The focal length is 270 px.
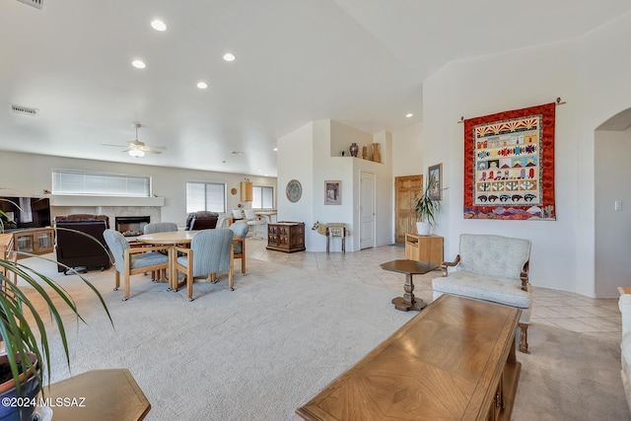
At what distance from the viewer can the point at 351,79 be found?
4.60 m

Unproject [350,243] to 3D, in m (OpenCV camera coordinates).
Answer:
(0.84, 0.78, 6.60)

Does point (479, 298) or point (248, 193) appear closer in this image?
point (479, 298)

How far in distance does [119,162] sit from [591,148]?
11.3m

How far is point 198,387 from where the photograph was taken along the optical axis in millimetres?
1762

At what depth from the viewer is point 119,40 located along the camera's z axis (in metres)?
3.14

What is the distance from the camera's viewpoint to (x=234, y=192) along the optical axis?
12234 millimetres

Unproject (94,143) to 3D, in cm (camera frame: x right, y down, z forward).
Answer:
(-544, -165, 675)

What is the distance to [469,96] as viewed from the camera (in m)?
4.17

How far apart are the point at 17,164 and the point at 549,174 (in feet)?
37.9

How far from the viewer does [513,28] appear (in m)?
3.39

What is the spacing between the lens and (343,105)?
222 inches

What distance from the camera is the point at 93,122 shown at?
17.9 feet

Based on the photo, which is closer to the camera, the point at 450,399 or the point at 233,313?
the point at 450,399

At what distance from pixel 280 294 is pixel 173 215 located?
8.46m

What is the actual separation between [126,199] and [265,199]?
605cm

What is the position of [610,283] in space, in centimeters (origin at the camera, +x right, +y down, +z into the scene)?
(361, 89, 336)

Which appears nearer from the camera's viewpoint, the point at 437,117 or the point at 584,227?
the point at 584,227

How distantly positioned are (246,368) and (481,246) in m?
2.60

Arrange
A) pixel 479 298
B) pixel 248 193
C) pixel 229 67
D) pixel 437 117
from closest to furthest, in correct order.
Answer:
pixel 479 298 → pixel 229 67 → pixel 437 117 → pixel 248 193

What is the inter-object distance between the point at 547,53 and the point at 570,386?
3967 mm

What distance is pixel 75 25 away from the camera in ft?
9.39

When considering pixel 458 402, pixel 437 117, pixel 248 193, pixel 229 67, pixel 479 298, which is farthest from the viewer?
pixel 248 193
